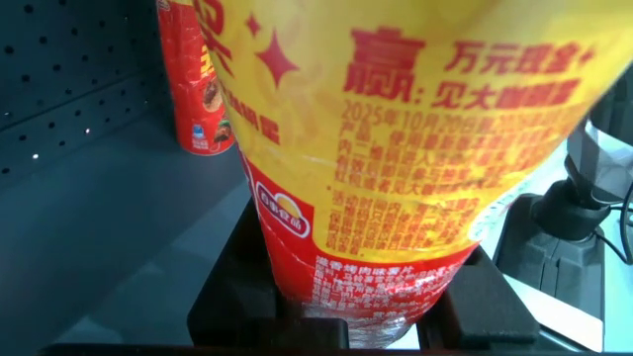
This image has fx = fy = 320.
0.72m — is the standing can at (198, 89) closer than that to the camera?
Yep
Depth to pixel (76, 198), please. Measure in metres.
Approx. 0.304m
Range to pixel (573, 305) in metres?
Approx. 0.456m
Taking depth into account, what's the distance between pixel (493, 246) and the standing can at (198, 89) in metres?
Approx. 0.496m
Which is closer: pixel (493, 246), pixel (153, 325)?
Pixel (153, 325)
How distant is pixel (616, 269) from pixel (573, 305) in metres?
Approx. 0.141m
